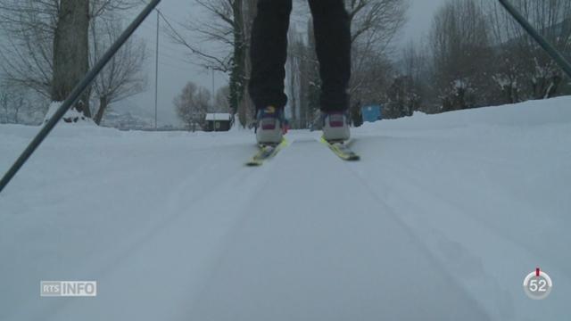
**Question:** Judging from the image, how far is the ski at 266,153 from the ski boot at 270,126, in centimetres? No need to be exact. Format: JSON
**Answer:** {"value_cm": 21}

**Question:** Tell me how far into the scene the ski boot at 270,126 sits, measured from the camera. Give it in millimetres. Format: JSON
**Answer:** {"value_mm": 1754}

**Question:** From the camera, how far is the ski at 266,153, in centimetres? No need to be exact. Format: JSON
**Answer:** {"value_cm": 159}

